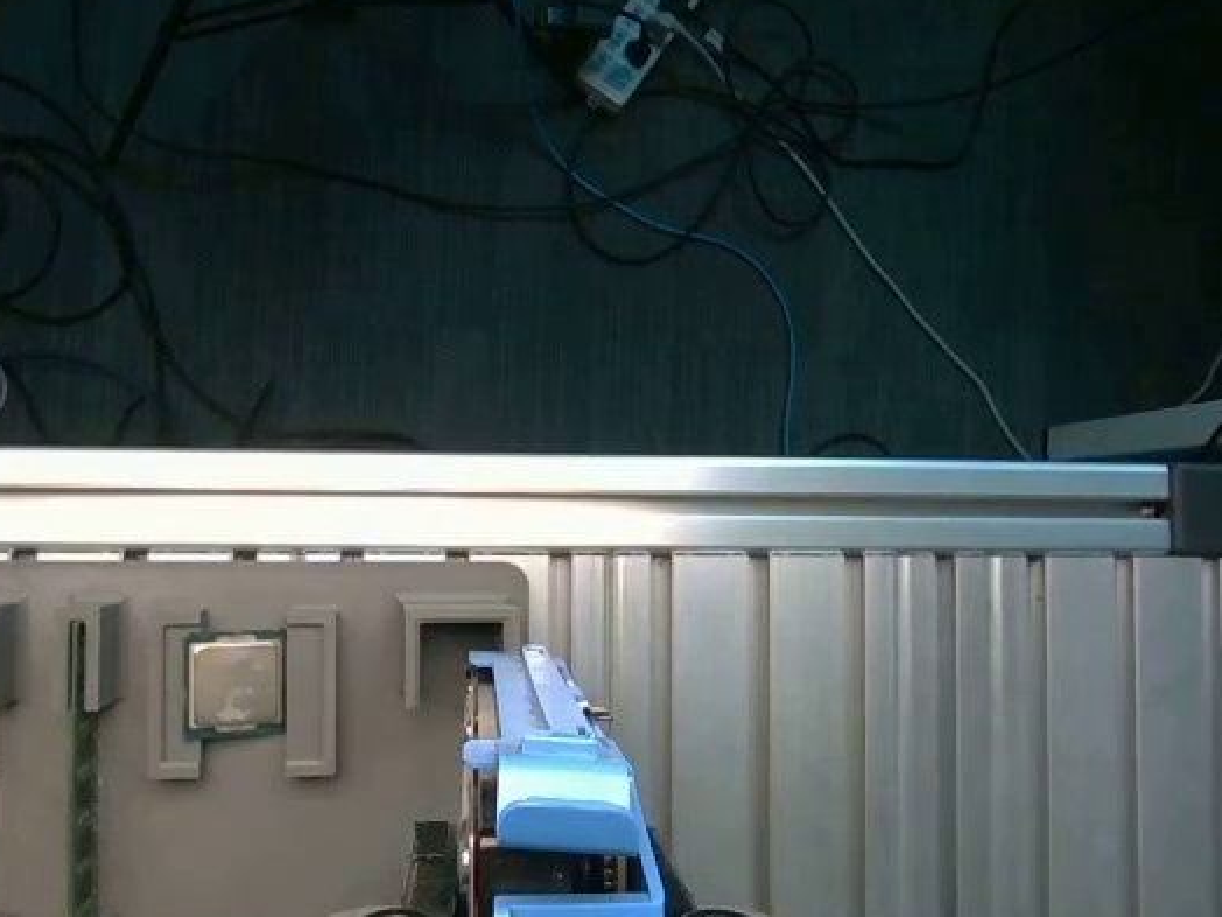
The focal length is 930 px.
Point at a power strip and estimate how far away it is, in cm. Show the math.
Position in the image: (628, 50)
Opposite edges: (620, 15), (666, 47)
Size in pixels = sqrt((666 - 620)^2 + (47 - 15)^2) = 56 px
Real size ≈ 7.3 cm
Depth = focal length * real size / size in pixels = 930 * 7.3 / 56 = 121.2 cm
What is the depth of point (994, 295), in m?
1.267
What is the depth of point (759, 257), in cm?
124.1
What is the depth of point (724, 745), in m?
0.362
